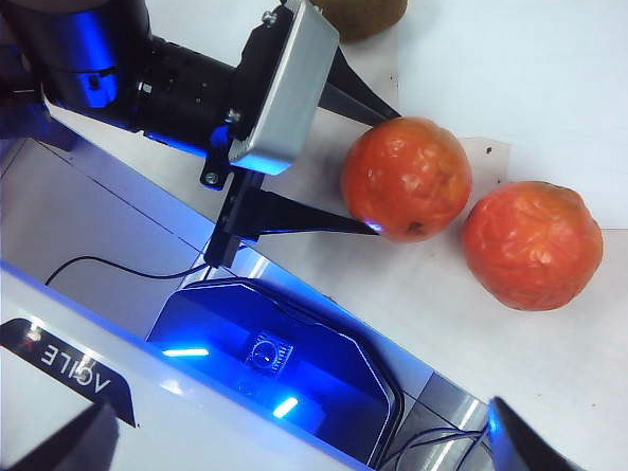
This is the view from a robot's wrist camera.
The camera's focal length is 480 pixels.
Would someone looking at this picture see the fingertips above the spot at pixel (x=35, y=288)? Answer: no
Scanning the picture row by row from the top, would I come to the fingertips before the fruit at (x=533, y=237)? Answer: no
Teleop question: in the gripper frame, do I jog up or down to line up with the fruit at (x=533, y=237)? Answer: down
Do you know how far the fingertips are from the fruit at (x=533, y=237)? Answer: 19.8 cm
